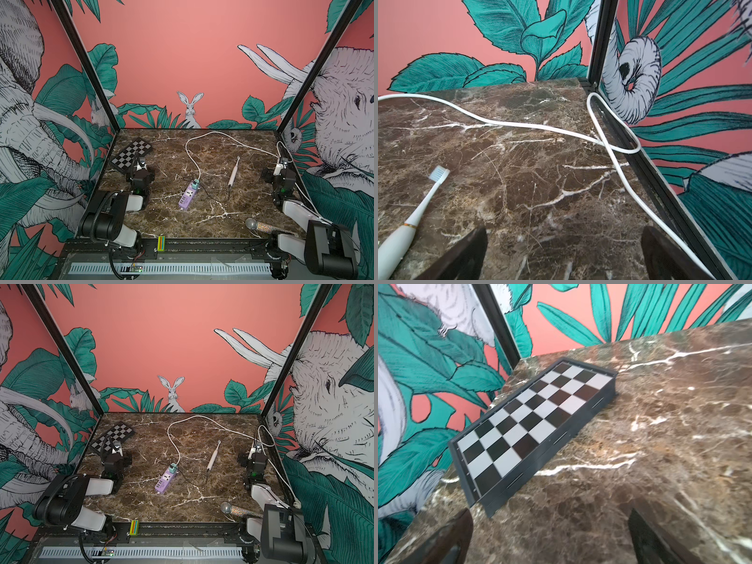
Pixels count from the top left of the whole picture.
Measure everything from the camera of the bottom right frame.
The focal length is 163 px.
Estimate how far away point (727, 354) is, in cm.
24.5
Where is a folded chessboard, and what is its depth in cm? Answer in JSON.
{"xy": [534, 424], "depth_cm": 22.3}
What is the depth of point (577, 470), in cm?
20.0
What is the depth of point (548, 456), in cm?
21.6
